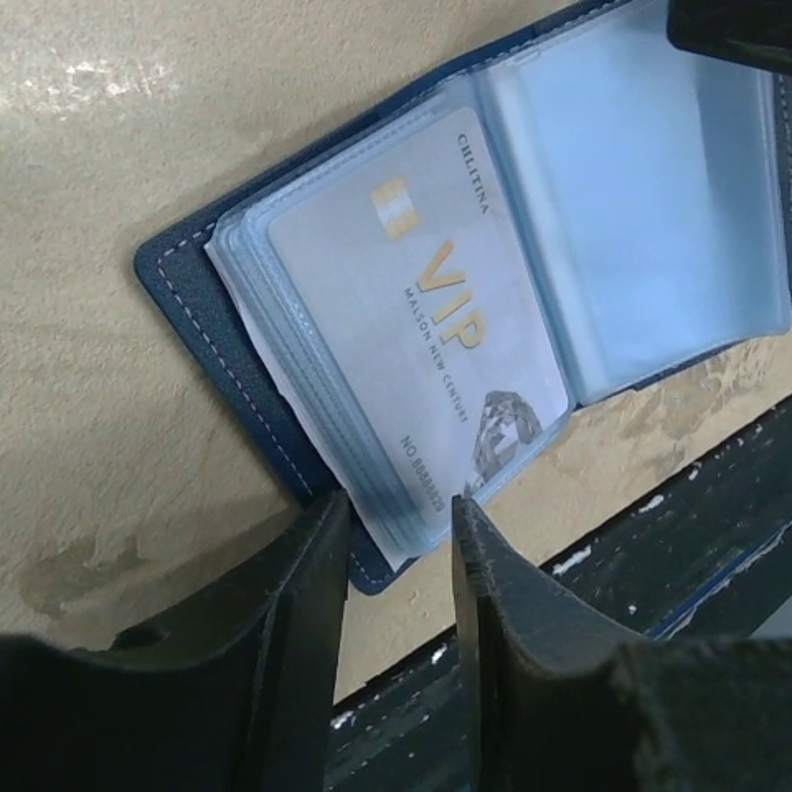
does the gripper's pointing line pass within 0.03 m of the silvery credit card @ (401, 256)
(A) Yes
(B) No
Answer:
B
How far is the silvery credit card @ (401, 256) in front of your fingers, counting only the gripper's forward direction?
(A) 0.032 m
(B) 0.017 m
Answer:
A
